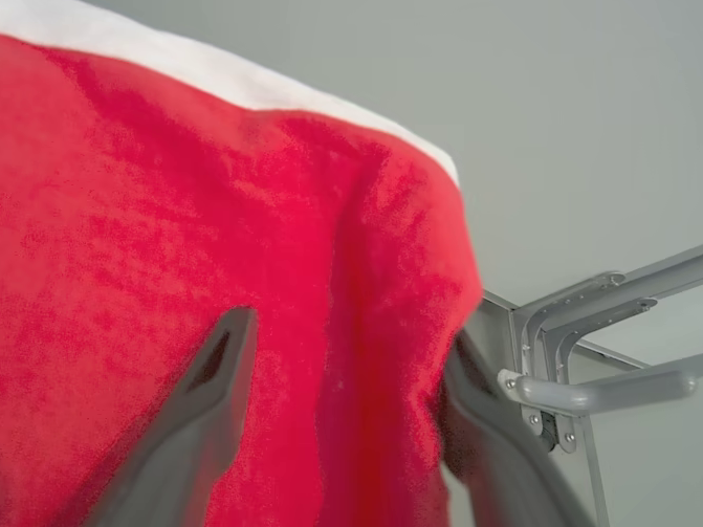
What's the distance to the point at (579, 323) from the camera position?

0.805 metres or so.

Which is nearest the camera out of the point at (476, 133) and the point at (143, 0)?

The point at (143, 0) is closest.

The point at (350, 17) is how far from the camera?

It's 0.470 metres away.

Given 0.33 metres, is the point at (321, 41) nearer the camera than that? Reply YES or NO.

NO

Say the depth of the point at (461, 27).

0.456 metres from the camera.

quick q: the point at (225, 21) under 1 metre from the cam? Reply YES or NO.

YES

how far the point at (579, 323) from the point at (143, 0)

It comes to 0.720 metres.

